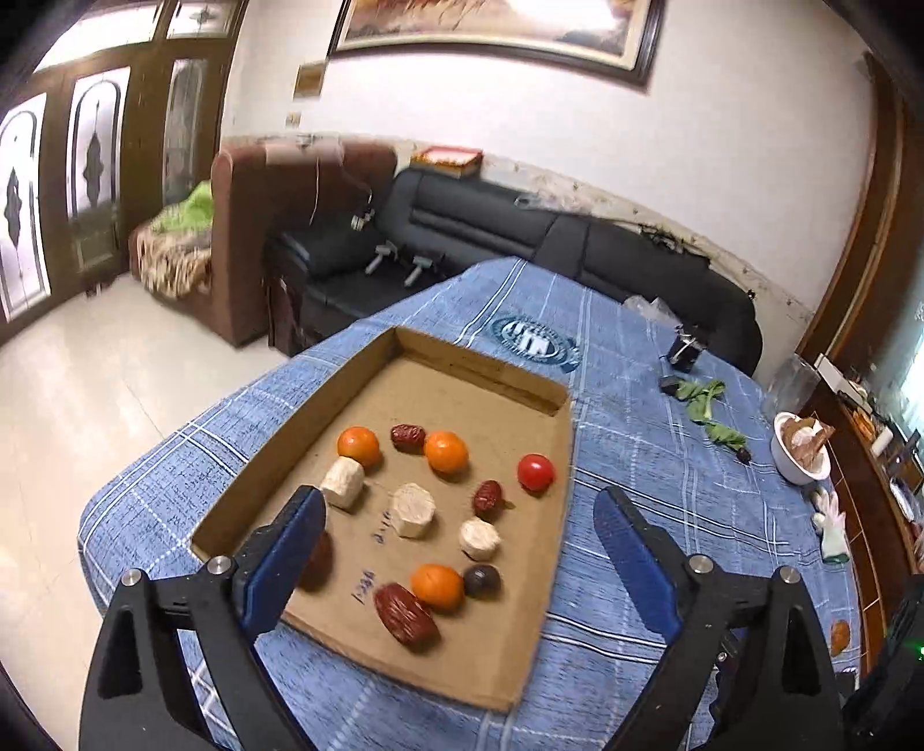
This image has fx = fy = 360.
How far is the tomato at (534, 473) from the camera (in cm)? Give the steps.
Physical size: about 3.2 cm
Opposite edges: (522, 488), (547, 458)
Size in pixels = sqrt((547 - 522)^2 + (488 - 458)^2) = 39 px
Distance = focal length * physical size / size in pixels = 360 * 3.2 / 39 = 29.5 cm
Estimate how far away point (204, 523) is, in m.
0.163
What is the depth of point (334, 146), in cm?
126.9
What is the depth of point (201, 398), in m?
1.218
